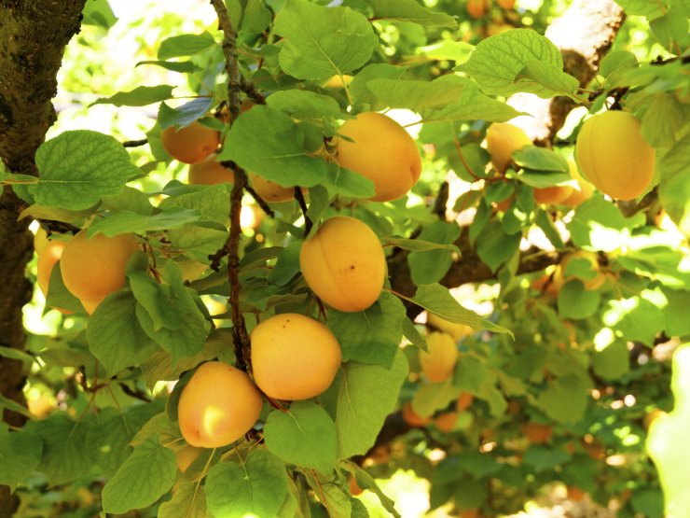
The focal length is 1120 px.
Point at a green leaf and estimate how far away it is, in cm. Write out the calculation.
Pixel: (143, 222)
Endpoints: (89, 228), (200, 215)
Size in pixels = √((200 − 89)² + (228 − 215)²) = 112 px
True size ≈ 5.7 cm
Distance from the camera = focal length × true size / size in pixels = 1120 × 5.7 / 112 = 57.0 cm
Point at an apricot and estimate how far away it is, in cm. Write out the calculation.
Pixel: (344, 264)
Endpoints: (328, 219), (360, 310)
Size in pixels = √((360 − 328)² + (310 − 219)²) = 96 px
True size ≈ 5.0 cm
Distance from the camera = focal length × true size / size in pixels = 1120 × 5.0 / 96 = 58.3 cm
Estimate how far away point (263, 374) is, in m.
0.576
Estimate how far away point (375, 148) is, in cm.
59.2
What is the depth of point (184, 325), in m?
0.602
